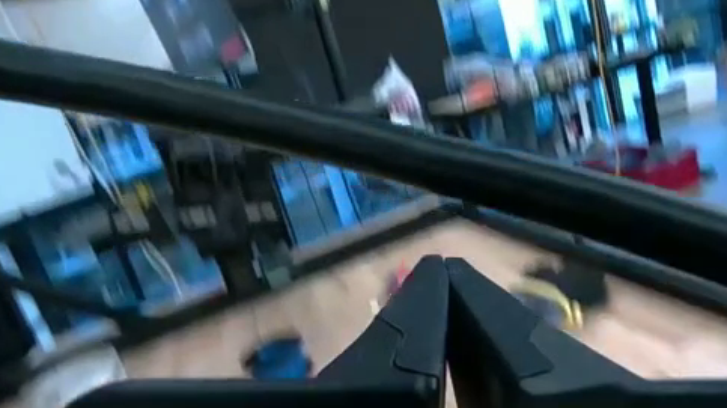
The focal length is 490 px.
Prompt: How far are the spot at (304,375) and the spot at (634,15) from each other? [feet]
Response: 15.1 feet

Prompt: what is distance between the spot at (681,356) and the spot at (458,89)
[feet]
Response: 8.0 feet

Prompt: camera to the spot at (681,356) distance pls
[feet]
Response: 1.2 feet

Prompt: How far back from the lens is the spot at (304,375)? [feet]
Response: 1.6 feet

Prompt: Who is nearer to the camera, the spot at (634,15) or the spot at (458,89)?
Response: The spot at (458,89)

